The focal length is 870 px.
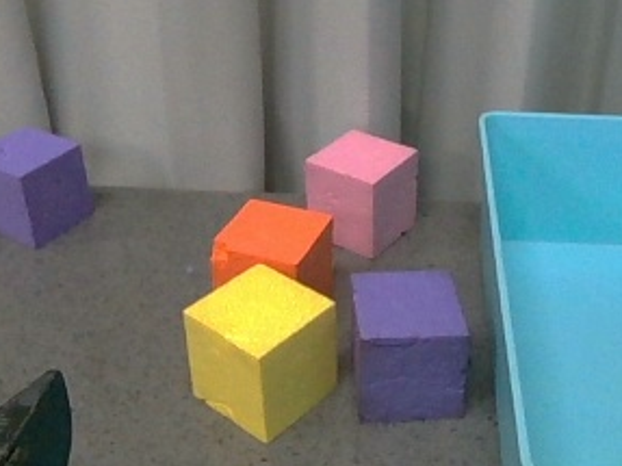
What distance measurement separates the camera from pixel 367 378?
0.457 metres

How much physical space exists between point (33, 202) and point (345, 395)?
0.279 metres

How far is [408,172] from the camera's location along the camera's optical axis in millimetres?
626

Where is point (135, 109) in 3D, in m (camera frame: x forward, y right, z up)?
(0.687, -0.139, 0.098)

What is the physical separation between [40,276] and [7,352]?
0.266 ft

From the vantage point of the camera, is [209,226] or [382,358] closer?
[382,358]

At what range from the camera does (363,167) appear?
0.609 metres

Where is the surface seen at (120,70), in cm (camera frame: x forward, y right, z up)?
(67.0, -14.8, 12.7)

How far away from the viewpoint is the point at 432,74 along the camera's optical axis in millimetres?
680

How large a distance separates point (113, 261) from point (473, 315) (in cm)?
25.6

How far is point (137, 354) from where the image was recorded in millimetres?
535

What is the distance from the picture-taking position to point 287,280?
0.486 m

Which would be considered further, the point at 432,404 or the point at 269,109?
the point at 269,109

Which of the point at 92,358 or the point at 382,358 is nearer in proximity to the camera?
the point at 382,358

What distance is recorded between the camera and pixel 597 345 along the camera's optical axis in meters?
0.529

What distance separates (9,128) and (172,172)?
0.132 m

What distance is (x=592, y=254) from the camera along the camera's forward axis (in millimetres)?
616

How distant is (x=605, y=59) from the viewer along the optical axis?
67.5cm

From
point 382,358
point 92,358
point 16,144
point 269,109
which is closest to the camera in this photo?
point 382,358

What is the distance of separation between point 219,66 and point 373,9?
0.409 ft

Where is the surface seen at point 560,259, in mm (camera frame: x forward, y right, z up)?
(612, 178, -18)

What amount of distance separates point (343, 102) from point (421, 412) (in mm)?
273

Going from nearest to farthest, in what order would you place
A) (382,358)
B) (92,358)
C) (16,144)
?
1. (382,358)
2. (92,358)
3. (16,144)
